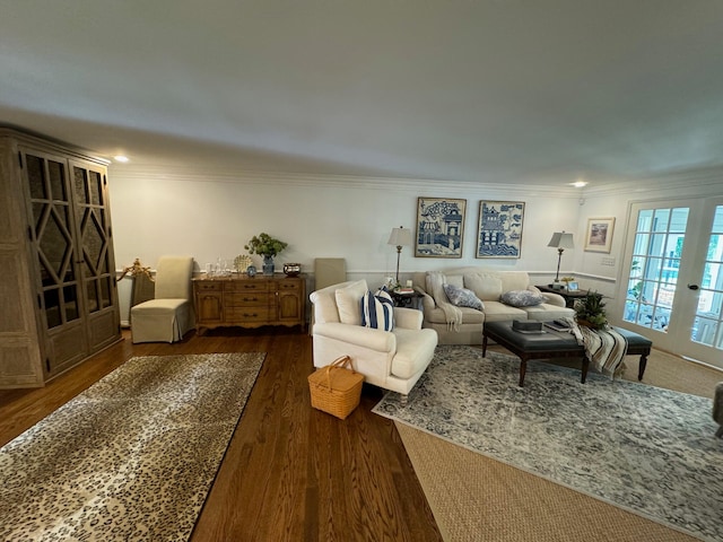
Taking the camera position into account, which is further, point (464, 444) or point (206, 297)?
point (206, 297)

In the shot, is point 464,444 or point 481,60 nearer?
point 481,60

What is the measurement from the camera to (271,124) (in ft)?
7.48

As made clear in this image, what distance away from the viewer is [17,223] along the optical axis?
2.52m

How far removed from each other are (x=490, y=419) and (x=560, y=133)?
239 cm

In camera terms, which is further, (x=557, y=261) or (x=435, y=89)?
(x=557, y=261)

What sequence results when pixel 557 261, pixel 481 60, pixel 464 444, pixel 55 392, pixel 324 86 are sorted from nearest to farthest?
pixel 481 60 < pixel 324 86 < pixel 464 444 < pixel 55 392 < pixel 557 261

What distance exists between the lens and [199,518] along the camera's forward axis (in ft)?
5.03

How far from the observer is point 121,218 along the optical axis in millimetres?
4148

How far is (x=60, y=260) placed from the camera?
2.95 meters

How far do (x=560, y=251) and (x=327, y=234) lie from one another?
12.2 feet

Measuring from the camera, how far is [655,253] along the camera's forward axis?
4.05 meters

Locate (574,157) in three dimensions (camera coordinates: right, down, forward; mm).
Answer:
(2207, -1177, 3014)

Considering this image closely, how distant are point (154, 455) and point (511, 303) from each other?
4.26 m

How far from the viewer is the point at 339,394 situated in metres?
2.30

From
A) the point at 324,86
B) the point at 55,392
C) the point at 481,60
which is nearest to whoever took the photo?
the point at 481,60

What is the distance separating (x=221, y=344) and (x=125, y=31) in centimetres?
332

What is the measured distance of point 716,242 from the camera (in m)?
3.45

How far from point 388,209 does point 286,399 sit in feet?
10.3

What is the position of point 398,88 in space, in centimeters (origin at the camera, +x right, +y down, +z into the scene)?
(21, -105, 167)

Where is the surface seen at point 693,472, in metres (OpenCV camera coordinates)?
(2.16, 1.32, 1.90)

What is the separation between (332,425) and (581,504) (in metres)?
1.61

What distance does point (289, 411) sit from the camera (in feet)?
8.00
